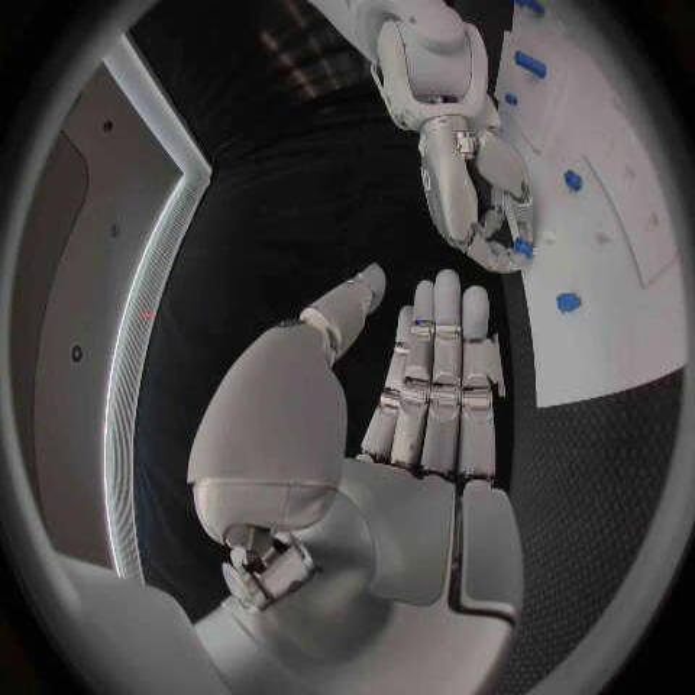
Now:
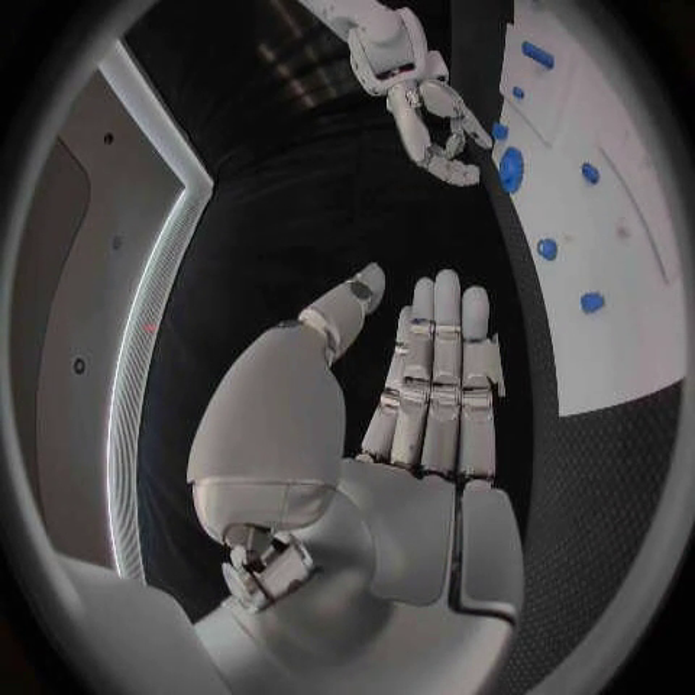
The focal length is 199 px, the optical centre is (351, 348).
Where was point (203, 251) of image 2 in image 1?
[201, 238]
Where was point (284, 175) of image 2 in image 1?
[283, 165]
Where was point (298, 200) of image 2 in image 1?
[297, 190]
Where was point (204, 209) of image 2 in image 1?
[203, 195]
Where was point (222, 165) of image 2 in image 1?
[221, 153]
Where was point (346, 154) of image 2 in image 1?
[346, 145]
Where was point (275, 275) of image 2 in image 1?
[273, 264]
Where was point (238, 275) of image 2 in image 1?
[236, 263]
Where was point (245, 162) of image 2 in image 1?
[244, 150]
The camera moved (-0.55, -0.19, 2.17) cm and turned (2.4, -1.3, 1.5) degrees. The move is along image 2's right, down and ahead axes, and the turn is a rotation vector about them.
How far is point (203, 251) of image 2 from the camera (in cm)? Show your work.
Same point in image 1: (201, 238)
Lens distortion: too large to triangulate
Depth by eye ≈ 100.8 cm
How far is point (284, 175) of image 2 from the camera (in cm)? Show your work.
Same point in image 1: (283, 165)
Lens distortion: too large to triangulate
Depth by eye ≈ 100.8 cm
